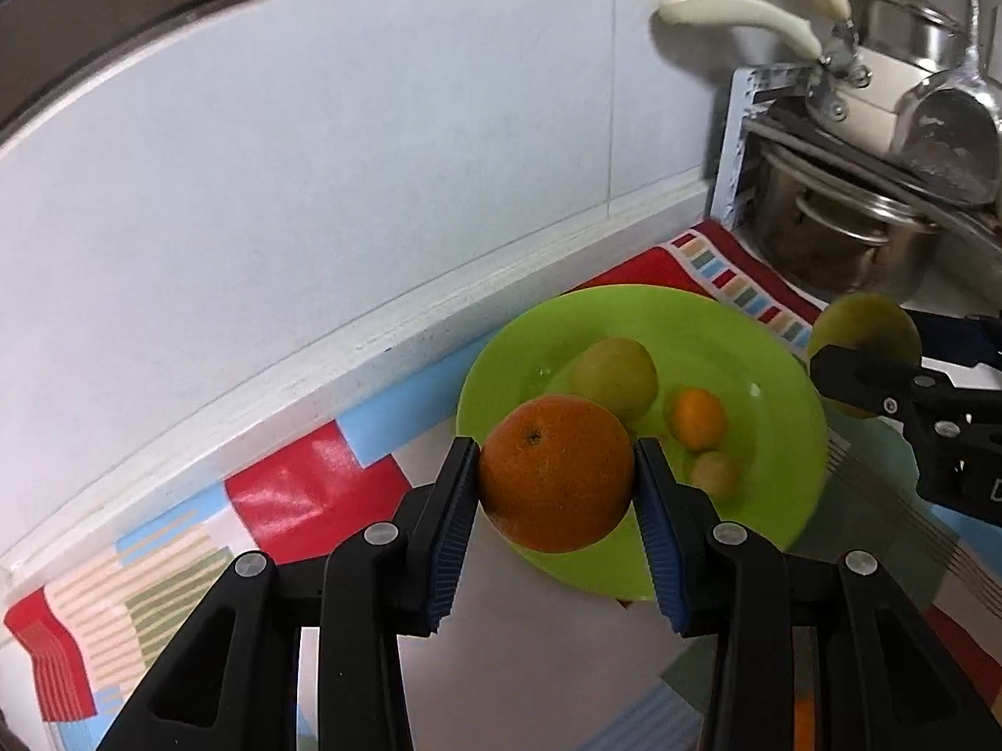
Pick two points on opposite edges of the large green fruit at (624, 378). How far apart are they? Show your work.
True size ≈ 4.7 cm
Edge pixels: (582, 353), (656, 397)
Size in the image = sqrt((656 - 582)^2 + (397 - 353)^2) = 86 px
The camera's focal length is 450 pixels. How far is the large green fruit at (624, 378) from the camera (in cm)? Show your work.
Depth = focal length * true size / size in the image = 450 * 4.7 / 86 = 24.6 cm
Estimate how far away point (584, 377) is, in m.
0.242
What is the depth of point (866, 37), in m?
0.234
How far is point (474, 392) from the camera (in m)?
0.262
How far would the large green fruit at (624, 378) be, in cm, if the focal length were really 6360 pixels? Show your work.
Depth = focal length * true size / size in the image = 6360 * 4.7 / 86 = 347.6 cm
